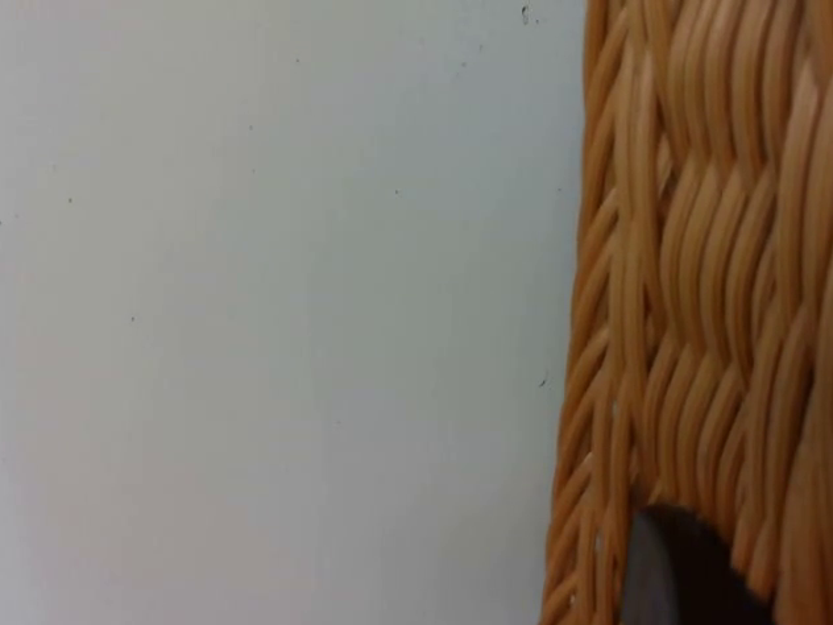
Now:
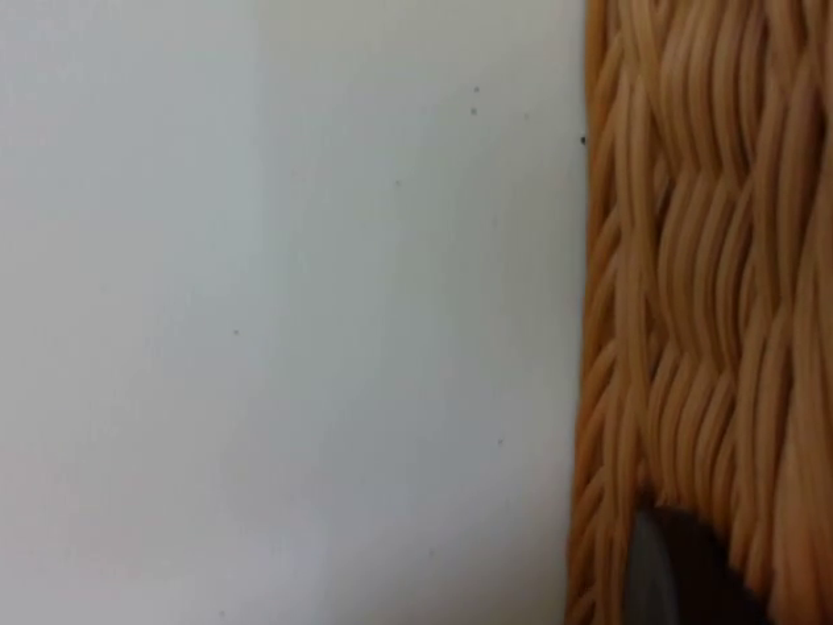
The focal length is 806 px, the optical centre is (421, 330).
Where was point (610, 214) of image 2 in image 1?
moved
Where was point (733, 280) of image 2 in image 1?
moved
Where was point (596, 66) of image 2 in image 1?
moved
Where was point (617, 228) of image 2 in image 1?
moved
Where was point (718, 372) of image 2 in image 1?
moved
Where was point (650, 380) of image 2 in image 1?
moved
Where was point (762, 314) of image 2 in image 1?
moved
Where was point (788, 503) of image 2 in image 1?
moved
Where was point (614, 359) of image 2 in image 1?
moved
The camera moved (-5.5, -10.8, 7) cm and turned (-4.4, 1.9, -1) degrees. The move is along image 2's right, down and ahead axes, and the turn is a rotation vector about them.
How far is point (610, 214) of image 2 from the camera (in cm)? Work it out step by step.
In image 1: it moved, so can't triangulate
Depth by eye ≈ 11.4 cm
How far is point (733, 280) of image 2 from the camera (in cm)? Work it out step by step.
In image 1: it moved, so can't triangulate
Depth by eye ≈ 9.2 cm
